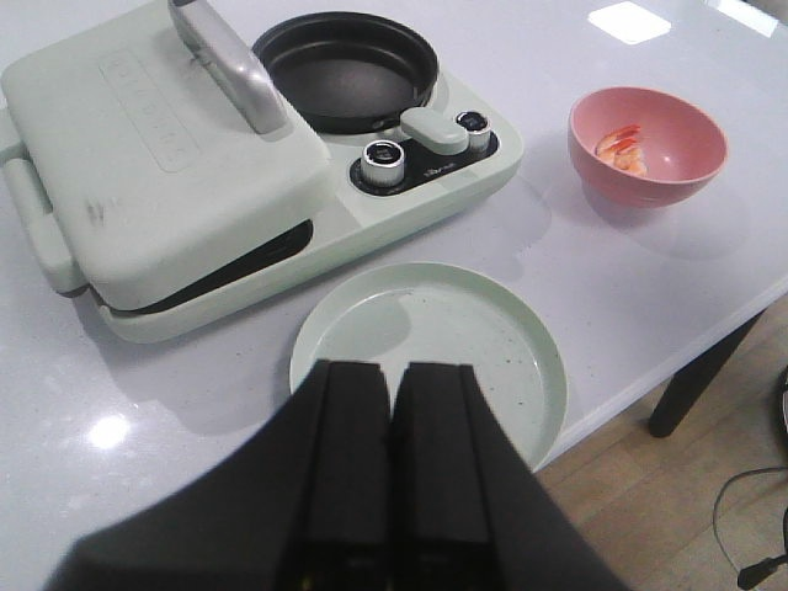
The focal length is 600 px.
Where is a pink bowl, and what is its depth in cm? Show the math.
Position in the image: (685, 147)
Opposite edges: (569, 147), (725, 147)
Apparent size = 725 - 569 = 156 px
Physical size ≈ 13.4 cm
Distance from the camera = focal length * physical size / apparent size = 600 * 13.4 / 156 = 51.5 cm
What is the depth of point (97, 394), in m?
0.402
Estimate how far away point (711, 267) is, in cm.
50.3
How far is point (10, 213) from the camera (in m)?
0.498
